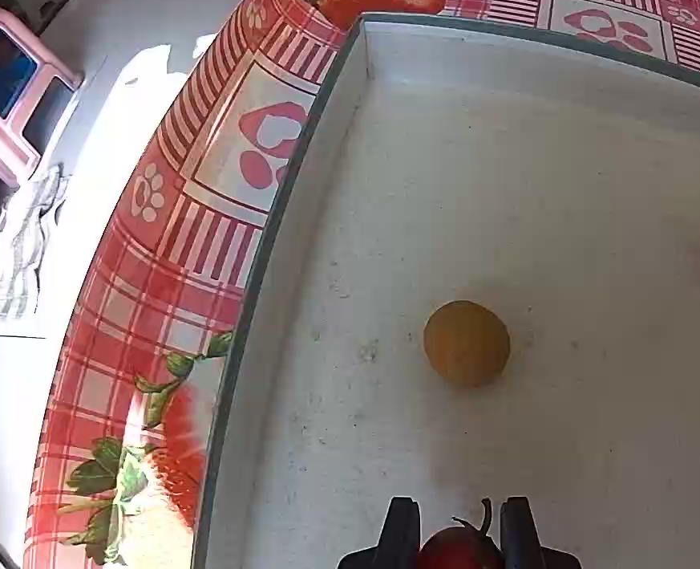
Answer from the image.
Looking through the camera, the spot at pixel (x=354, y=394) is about 15.3 centimetres away.
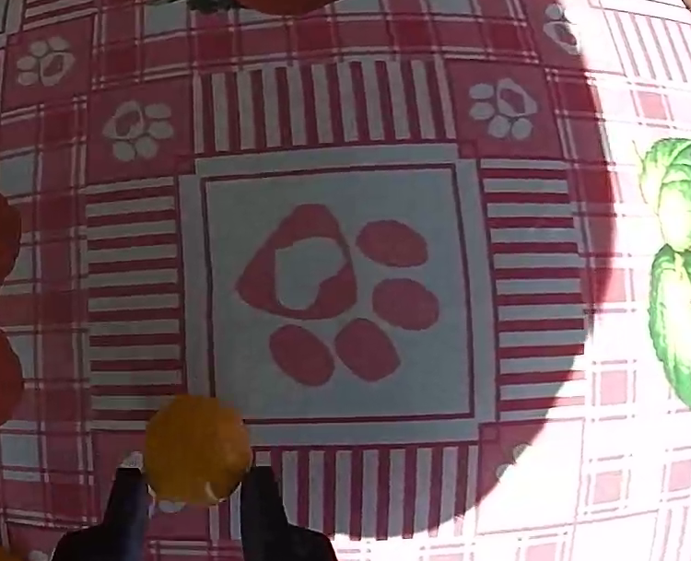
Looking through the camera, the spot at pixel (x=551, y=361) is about 13.7 centimetres away.
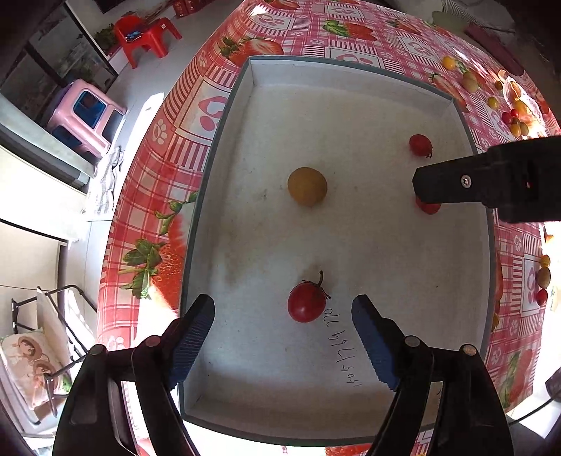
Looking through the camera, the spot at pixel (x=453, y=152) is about 15.0 centimetres away.
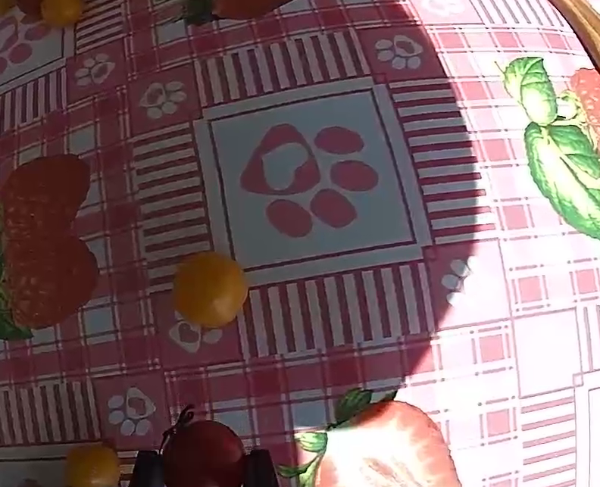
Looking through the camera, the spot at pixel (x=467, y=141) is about 16.7 centimetres away.
